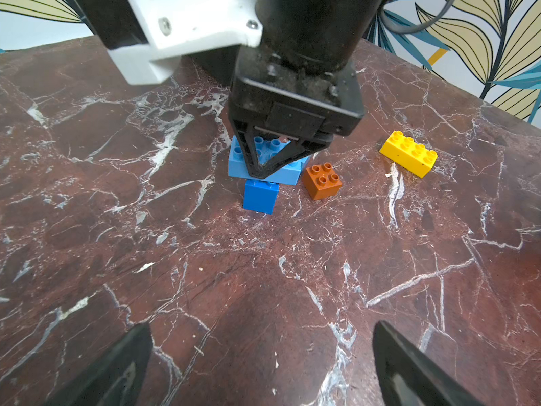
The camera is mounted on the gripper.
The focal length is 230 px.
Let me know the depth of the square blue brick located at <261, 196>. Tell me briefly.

Maybe 223 mm.

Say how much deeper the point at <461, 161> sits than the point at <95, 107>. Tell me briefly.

About 64 mm further away.

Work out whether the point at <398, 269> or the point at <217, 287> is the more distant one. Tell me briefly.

Probably the point at <398, 269>.

